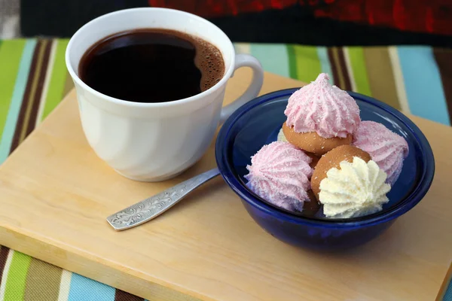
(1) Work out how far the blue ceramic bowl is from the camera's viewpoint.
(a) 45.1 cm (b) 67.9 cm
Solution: (a) 45.1 cm
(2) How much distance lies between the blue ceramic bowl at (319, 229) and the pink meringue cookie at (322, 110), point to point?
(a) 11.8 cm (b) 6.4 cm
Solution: (b) 6.4 cm
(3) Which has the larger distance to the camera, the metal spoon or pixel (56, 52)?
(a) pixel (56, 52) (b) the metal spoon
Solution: (a) pixel (56, 52)
